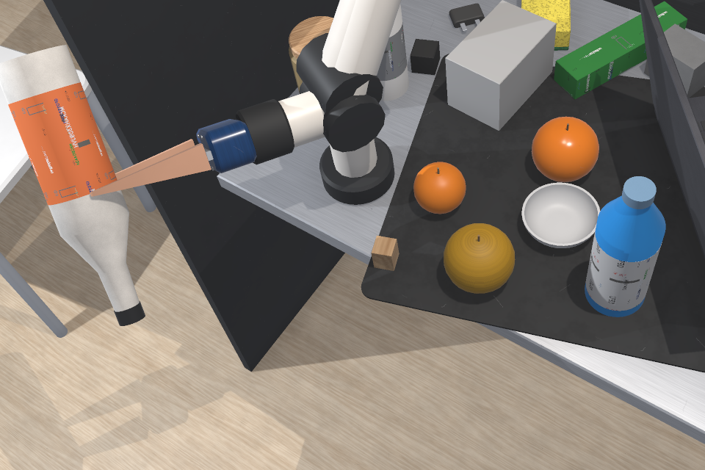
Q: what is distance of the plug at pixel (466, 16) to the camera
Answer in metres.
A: 1.25 m.
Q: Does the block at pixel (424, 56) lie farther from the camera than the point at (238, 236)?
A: No.
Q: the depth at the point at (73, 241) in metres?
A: 0.91 m.
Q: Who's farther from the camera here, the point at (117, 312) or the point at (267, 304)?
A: The point at (267, 304).
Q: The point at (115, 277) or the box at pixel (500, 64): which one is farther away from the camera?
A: The box at pixel (500, 64).
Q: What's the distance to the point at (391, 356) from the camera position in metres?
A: 1.88 m.
